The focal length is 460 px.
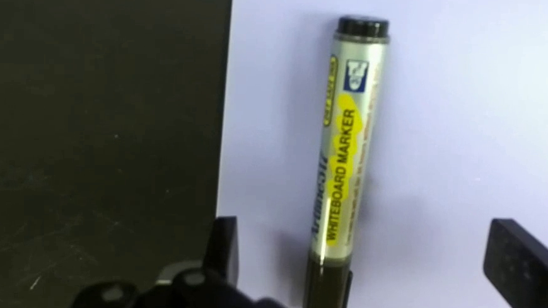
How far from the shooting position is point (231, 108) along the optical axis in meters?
0.17

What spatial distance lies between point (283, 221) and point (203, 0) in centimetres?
9.2

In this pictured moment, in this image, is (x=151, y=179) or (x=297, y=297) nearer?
(x=151, y=179)

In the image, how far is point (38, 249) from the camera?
7.63 inches

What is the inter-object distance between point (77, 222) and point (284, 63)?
0.347 feet

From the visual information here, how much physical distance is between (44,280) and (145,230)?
52 mm

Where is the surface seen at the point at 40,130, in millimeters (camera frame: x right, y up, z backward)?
(-87, 9, -175)

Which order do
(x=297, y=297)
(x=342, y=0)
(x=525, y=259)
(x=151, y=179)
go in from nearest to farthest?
(x=525, y=259) → (x=342, y=0) → (x=151, y=179) → (x=297, y=297)

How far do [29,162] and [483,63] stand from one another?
17.6 centimetres

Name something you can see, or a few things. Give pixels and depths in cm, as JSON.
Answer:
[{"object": "whiteboard marker", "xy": [342, 168], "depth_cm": 17.0}]

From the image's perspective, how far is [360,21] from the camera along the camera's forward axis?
154 mm

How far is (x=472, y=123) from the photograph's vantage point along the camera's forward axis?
0.599ft

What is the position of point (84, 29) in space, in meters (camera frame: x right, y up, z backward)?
(-0.065, 0.043, -0.163)

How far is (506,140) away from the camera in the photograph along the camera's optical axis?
0.19 meters

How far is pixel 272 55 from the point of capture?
16.9cm

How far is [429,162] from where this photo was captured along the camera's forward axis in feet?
0.62

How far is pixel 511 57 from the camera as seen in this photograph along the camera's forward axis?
17.3 cm

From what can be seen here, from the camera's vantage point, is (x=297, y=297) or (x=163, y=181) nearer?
(x=163, y=181)
